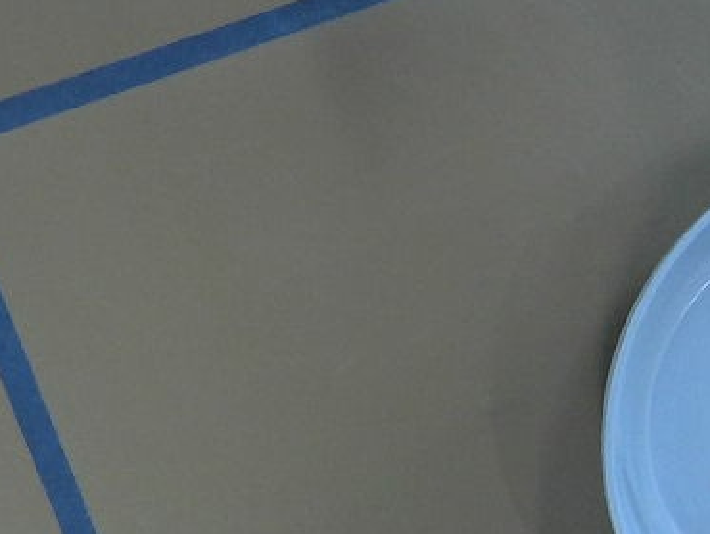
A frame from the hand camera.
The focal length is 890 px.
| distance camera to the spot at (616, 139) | 0.324 meters |
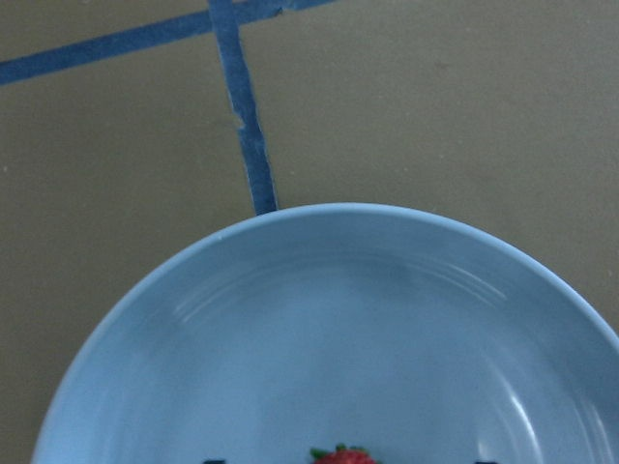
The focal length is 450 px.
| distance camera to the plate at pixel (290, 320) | 0.159 meters |
